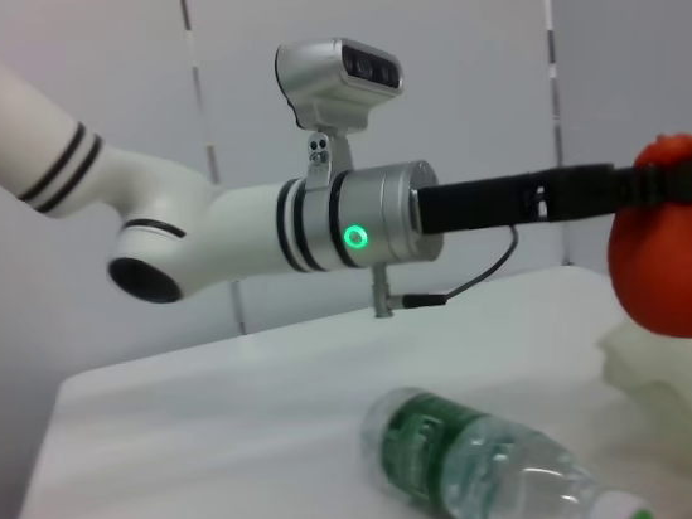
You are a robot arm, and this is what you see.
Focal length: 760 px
Figure out the depth difference between pixel (594, 315) and the closer plate at (682, 393)
Answer in a sentence.
Answer:
Depth-wise, pixel (594, 315) exceeds the plate at (682, 393) by 25.3 cm.
What's the distance from my viewpoint to pixel (309, 13)? Answer in a sentence.
Answer:
The distance between the camera and pixel (309, 13) comes out to 84.2 cm.
What distance separates pixel (211, 272) from the camera? Answer in a sentence.
Answer:
The distance between the lens and pixel (211, 272) is 50.1 cm.
Which object, the orange at (682, 262) or pixel (179, 96), has more distance to the camera? Answer in a sentence.
Answer:
In this photo, of the orange at (682, 262) and pixel (179, 96), the more distant one is pixel (179, 96).
Give me the depth of pixel (519, 17). Answer in a sentence.
Answer:
Relative to the camera, pixel (519, 17) sits at a depth of 89.2 cm.
